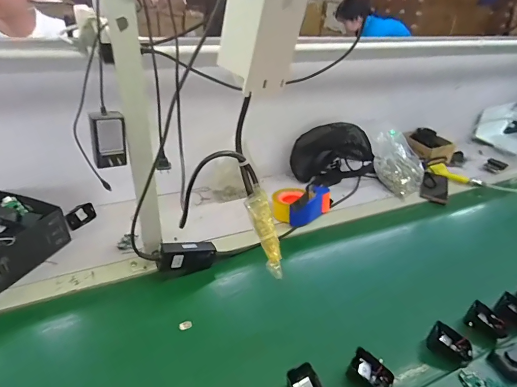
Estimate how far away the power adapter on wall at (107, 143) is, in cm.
54.0
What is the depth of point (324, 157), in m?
1.009
